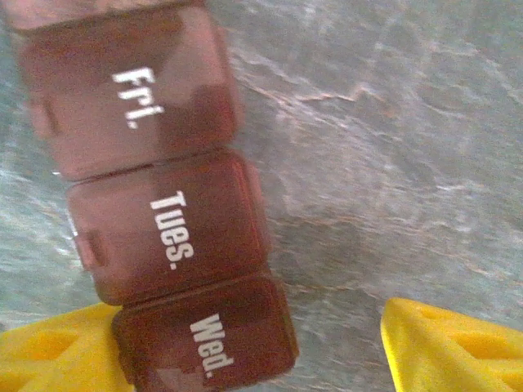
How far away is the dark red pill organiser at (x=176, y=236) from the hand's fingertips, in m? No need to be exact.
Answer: 0.04
